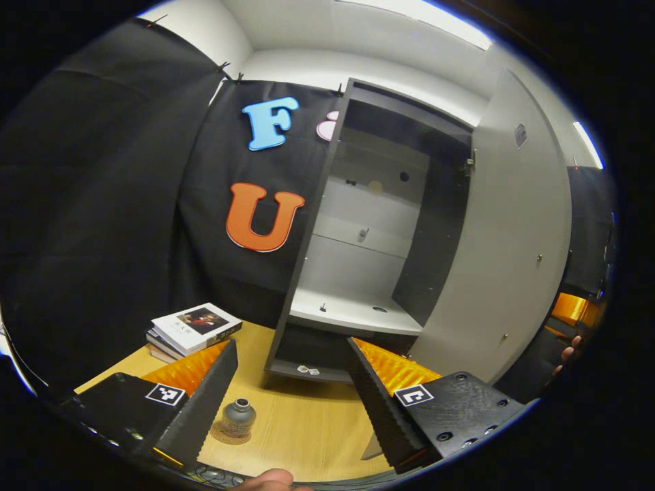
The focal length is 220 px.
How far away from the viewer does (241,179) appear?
2.655 ft

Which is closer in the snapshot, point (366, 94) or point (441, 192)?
point (366, 94)

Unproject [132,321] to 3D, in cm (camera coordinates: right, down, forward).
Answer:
(-78.8, 36.2, 57.6)

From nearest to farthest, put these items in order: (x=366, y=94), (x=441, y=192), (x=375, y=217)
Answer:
1. (x=366, y=94)
2. (x=441, y=192)
3. (x=375, y=217)

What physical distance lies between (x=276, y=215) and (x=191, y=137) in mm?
541

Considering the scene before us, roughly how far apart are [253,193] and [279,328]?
0.626 metres

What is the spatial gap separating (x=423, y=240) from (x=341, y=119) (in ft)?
1.455

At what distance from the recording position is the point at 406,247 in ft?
2.268

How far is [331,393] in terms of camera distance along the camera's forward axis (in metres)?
0.523

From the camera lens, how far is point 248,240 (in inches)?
32.44

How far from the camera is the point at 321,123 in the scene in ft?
2.711

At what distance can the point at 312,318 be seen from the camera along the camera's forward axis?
42.3 cm

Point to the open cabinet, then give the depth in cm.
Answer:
(372, 225), 67.3 cm

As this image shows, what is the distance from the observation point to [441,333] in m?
0.390

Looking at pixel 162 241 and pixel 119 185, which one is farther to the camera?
pixel 162 241

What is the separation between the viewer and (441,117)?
1.306 ft

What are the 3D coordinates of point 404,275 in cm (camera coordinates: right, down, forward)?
(25.1, 10.9, 67.2)

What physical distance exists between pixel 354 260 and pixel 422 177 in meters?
0.404
